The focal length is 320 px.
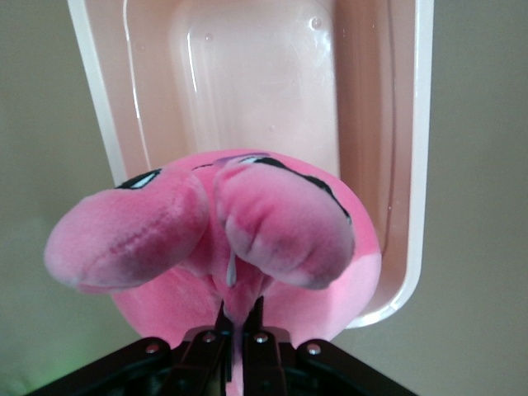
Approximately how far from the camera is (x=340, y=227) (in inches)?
4.50

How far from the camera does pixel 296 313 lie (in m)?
0.16

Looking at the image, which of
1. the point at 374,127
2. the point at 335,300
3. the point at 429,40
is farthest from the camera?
the point at 374,127

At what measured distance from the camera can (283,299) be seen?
154 millimetres

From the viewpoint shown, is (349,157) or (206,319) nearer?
(206,319)

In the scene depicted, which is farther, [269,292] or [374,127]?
[374,127]

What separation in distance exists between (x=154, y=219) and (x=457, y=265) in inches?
16.78

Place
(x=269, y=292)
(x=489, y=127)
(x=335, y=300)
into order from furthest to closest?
1. (x=489, y=127)
2. (x=335, y=300)
3. (x=269, y=292)

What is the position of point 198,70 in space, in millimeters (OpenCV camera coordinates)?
(-75, -142, 350)

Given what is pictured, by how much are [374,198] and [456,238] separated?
14.6 cm

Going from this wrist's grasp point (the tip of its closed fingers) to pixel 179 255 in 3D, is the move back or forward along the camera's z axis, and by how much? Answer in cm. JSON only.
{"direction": "back", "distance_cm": 4.2}

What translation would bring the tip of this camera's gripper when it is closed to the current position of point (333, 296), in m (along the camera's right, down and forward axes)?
(0.048, -0.006, 0.011)

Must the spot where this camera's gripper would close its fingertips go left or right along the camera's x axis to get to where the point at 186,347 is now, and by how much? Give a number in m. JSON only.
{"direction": "left", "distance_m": 0.019}

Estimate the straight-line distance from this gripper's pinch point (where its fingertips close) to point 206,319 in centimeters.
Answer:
2.1

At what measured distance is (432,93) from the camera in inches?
13.59

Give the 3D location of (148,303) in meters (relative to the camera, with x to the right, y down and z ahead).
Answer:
(-0.060, 0.053, 0.160)

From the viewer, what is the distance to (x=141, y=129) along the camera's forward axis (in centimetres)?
30.3

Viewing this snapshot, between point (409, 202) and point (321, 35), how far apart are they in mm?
199

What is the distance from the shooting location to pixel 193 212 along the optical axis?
0.12 m

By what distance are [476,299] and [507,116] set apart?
0.24 meters

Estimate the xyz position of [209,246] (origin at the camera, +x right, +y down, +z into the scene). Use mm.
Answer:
(-24, 20, 134)

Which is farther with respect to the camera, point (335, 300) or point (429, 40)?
point (429, 40)

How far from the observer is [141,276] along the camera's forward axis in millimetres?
112

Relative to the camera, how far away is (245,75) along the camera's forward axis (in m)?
0.35

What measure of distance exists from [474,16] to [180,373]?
40.3cm

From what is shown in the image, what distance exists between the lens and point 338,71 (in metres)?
0.34

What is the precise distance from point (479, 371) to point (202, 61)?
57.6cm
